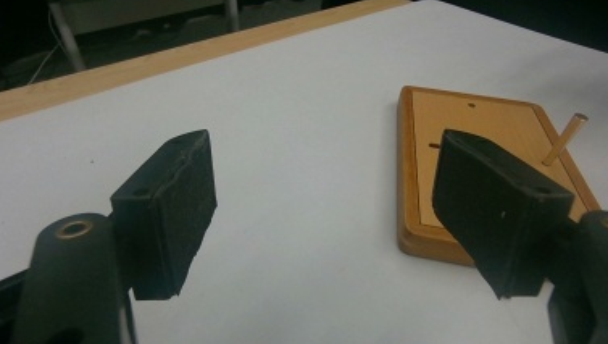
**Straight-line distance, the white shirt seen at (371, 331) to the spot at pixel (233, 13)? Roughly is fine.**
There isn't a white shirt in this view.

**Quick one: the spot at pixel (81, 60) or the board seen at (479, 125), which is farther out from the camera?**
That would be the spot at pixel (81, 60).

